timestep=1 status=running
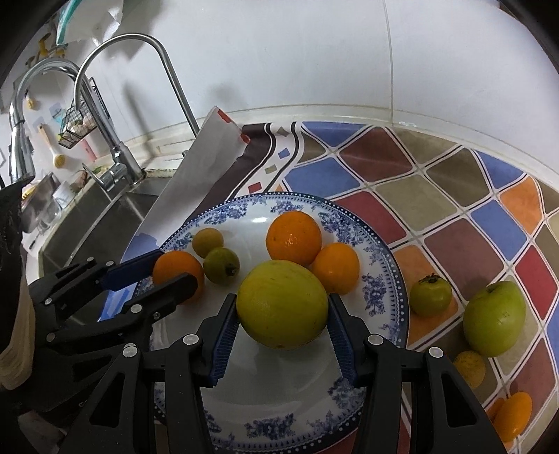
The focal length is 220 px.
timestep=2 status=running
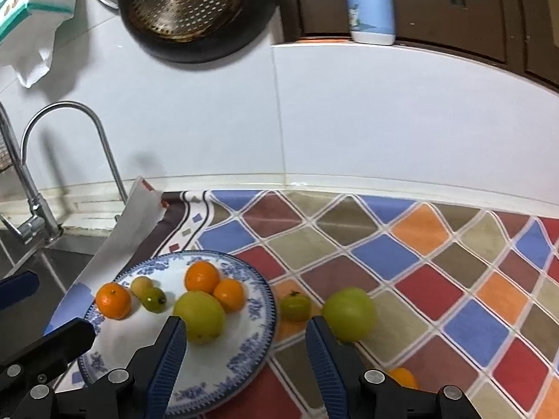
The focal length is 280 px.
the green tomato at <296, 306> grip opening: 3.2 cm
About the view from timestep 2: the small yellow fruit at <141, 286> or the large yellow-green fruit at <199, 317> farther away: the small yellow fruit
